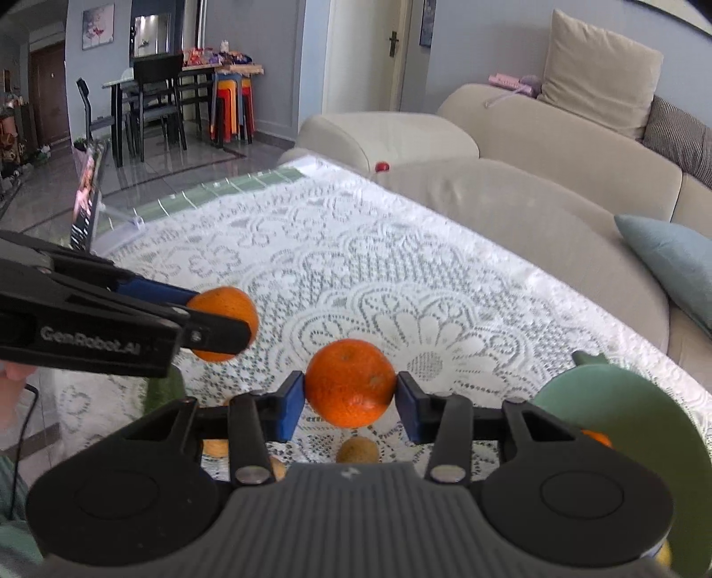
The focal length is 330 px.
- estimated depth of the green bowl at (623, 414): 0.179 meters
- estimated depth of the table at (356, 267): 0.397 meters
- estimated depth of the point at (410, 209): 0.551 meters
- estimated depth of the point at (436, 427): 0.092 meters
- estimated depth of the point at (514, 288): 0.392 meters
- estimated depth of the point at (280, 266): 0.381 meters
